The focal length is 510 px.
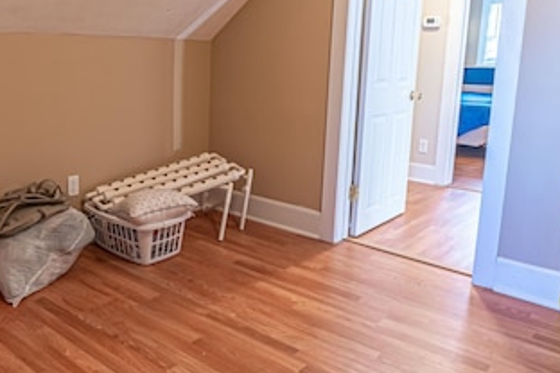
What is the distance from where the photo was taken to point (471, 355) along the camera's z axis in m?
2.15

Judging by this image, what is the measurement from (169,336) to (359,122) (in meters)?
1.65

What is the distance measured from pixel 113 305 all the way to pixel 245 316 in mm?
576

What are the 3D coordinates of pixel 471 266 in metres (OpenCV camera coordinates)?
(0.99, 0.41, 2.95)

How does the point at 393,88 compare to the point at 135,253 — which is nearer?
the point at 135,253

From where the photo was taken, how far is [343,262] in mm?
2904

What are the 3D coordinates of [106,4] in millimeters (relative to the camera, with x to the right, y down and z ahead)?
(-905, -949, 2487)

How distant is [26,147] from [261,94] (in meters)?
1.46

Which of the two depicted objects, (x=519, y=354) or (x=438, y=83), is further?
(x=438, y=83)

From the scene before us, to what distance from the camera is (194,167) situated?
125 inches

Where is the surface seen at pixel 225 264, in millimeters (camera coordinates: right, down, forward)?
(-307, 406, 2768)

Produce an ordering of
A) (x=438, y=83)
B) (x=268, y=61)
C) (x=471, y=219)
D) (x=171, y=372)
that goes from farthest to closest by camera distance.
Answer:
(x=438, y=83) > (x=471, y=219) > (x=268, y=61) > (x=171, y=372)

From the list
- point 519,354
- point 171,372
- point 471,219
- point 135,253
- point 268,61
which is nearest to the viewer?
point 171,372

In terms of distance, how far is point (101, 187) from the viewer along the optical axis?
2.82 meters

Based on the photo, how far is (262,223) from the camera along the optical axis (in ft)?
11.2

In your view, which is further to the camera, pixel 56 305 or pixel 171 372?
pixel 56 305

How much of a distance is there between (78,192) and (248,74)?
1298 millimetres

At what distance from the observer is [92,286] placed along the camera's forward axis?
2400 mm

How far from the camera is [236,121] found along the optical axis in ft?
11.2

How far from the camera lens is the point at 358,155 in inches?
122

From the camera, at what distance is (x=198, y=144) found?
353 cm

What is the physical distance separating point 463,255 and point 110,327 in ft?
6.58

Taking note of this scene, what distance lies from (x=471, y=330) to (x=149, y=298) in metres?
1.37
